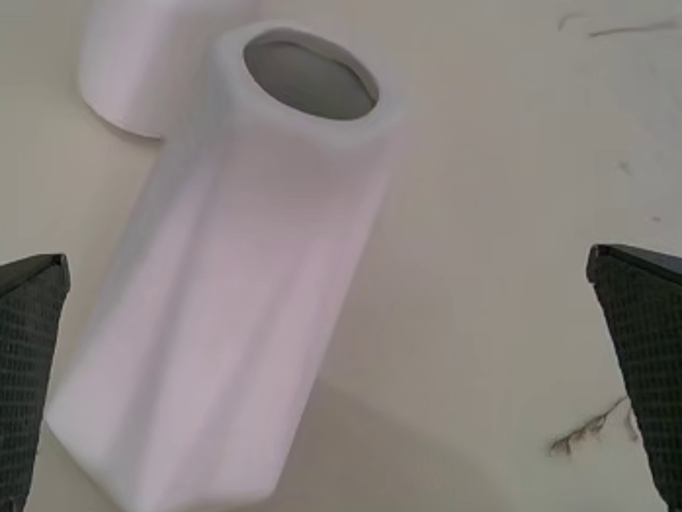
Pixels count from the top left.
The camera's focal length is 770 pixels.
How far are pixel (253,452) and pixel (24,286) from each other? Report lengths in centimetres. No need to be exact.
Best guess: 14 cm.
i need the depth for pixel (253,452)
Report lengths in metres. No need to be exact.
About 0.21 m.
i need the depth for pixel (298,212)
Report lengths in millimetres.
It's 167 mm away.
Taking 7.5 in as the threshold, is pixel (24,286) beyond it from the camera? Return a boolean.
false
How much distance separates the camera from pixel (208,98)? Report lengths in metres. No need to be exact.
Depth: 0.16 m.
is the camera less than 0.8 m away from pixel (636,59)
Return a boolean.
true
